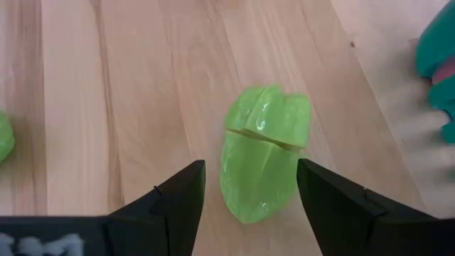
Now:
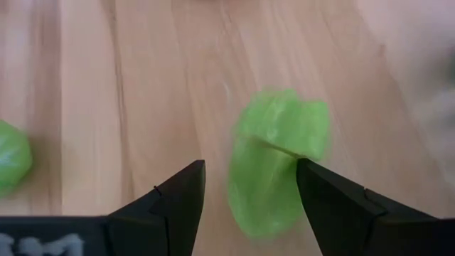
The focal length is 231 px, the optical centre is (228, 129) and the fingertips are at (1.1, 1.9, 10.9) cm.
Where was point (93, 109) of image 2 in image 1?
[78, 94]
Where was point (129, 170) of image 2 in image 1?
[116, 155]
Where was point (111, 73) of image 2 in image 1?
[97, 61]
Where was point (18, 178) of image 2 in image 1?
[1, 159]
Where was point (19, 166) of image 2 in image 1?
[3, 144]
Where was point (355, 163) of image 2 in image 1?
[331, 150]
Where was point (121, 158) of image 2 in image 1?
[108, 144]
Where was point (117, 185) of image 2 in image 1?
[104, 170]
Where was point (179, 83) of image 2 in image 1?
[165, 73]
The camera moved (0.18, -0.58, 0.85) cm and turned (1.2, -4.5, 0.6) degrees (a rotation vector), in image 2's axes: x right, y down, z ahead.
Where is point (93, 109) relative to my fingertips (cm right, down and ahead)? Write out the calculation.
Match in image 1: (78, 94)
Lens distortion: small, but the point shifts too little to triangulate reliably
Estimated depth ≈ 16.4 cm
Right of the camera = (x - centre x) * depth / focal length = (93 - 228) * 16.4 / 231 = -9.6 cm
Down from the camera = (y - centre y) * depth / focal length = (109 - 129) * 16.4 / 231 = -1.4 cm
From the fingertips = (right, down, depth) - fingertips = (-9.6, -1.4, 16.4) - (1.1, 1.9, 10.9) = (-10.7, -3.3, 5.5) cm
Between the fingers? no
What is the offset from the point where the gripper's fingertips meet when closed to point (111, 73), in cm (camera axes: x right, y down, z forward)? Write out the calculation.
Match in image 1: (97, 61)
Lens distortion: small
Without the rotation = (97, 61) rotated by (-1.2, 4.5, -0.6) degrees = (120, 70)
Disparity in x = 120 - 111 = 9 px, too small to triangulate
Estimated depth ≈ 17.1 cm
Right of the camera = (x - centre x) * depth / focal length = (111 - 228) * 17.1 / 231 = -8.7 cm
Down from the camera = (y - centre y) * depth / focal length = (73 - 129) * 17.1 / 231 = -4.1 cm
From the fingertips = (right, down, depth) - fingertips = (-8.7, -4.1, 17.1) - (1.1, 1.9, 10.9) = (-9.8, -6.0, 6.2) cm
Between the fingers? no
